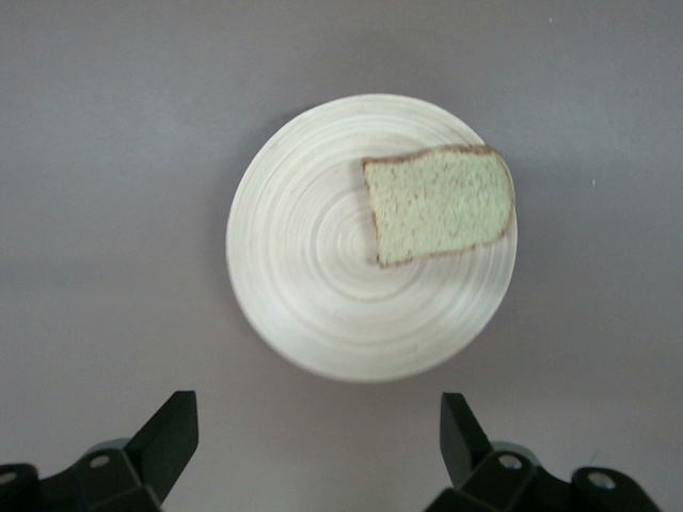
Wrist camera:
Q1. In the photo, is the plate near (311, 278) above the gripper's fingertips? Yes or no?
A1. yes

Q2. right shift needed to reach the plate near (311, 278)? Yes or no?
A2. no

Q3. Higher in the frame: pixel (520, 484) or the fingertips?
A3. the fingertips

